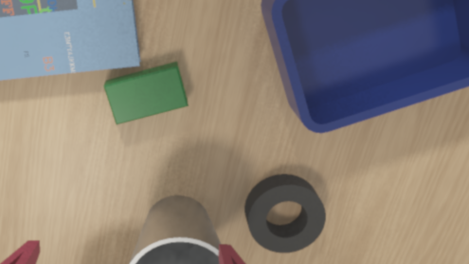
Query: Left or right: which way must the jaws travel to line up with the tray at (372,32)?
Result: right
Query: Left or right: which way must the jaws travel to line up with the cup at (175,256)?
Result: right
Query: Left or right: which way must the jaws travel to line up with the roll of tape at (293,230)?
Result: right
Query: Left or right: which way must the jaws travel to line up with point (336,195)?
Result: right
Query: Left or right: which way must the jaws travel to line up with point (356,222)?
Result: right
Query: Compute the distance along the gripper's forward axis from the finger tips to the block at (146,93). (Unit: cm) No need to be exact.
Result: around 20 cm
